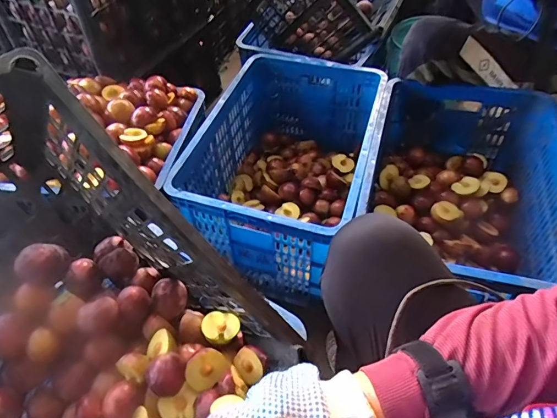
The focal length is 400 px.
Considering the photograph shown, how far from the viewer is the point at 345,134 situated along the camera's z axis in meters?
1.191

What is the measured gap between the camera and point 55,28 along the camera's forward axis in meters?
0.939

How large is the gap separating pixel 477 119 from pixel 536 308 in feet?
2.682

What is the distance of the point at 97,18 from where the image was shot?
2.883 ft

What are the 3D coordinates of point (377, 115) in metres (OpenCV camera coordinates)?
(0.223, -0.211, 0.903)

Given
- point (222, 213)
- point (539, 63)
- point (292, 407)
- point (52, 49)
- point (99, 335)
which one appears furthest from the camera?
point (52, 49)

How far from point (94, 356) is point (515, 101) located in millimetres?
1021

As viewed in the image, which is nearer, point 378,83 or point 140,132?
point 140,132

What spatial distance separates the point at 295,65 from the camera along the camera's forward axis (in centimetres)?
107.0

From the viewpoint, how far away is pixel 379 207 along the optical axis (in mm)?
919

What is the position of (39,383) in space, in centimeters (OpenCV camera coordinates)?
(-32.6, 23.9, 54.9)

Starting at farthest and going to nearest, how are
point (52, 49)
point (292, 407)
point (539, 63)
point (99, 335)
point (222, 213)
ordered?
point (52, 49) > point (539, 63) > point (222, 213) > point (99, 335) > point (292, 407)

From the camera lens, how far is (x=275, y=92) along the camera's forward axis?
1.151 metres

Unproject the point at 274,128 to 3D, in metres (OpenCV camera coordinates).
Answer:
(-0.012, -0.259, 1.299)

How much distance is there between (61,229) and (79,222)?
0.092 feet

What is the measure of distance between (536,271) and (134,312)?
741 millimetres

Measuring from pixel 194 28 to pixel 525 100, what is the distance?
36.81 inches

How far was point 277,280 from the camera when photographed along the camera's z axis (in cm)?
89.7

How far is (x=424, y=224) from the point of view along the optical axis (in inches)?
36.42

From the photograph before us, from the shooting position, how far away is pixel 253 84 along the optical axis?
1.138 metres

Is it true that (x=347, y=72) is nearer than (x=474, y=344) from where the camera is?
No

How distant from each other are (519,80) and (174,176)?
31.79 inches

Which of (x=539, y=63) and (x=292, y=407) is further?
(x=539, y=63)
